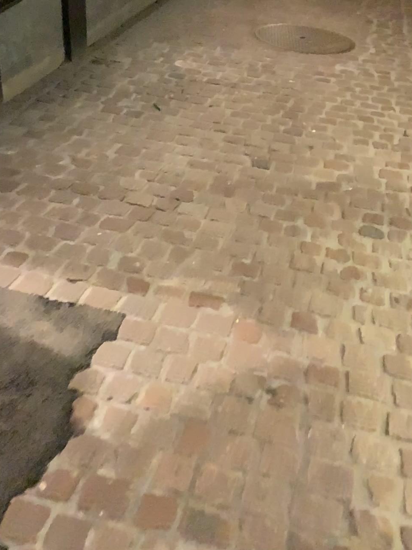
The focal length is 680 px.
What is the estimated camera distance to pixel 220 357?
1861mm

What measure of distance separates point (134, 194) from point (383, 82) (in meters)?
2.15

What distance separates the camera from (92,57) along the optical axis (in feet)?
13.0

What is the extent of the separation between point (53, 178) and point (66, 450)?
1374 millimetres

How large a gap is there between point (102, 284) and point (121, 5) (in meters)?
3.10

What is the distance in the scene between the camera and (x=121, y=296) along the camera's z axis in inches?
80.2

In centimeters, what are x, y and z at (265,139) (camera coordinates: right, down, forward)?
(28, -63, 317)

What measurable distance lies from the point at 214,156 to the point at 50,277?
1152 mm

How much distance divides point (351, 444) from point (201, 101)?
7.49 feet

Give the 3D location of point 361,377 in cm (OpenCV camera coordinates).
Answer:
(42, 27, 186)

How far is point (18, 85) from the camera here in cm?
336

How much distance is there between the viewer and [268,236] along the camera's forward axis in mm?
2433

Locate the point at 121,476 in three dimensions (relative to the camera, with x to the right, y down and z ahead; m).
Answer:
(-0.19, 0.44, 1.50)

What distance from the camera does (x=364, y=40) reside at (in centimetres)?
478

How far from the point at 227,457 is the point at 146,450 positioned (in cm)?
18

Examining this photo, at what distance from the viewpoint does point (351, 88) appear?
12.8ft

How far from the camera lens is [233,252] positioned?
232 cm

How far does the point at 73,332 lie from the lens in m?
1.88
